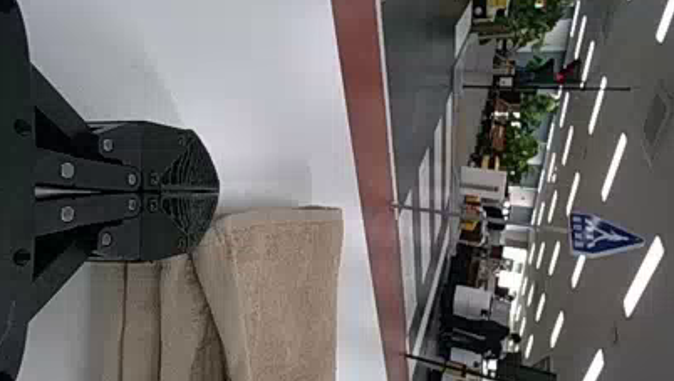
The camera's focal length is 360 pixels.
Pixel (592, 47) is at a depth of 8.65 metres.
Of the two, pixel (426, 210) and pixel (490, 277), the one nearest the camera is pixel (426, 210).
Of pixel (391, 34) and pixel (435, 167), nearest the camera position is pixel (391, 34).
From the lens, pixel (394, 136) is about 3.52 metres away.
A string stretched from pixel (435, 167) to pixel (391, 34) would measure 2.79 metres.
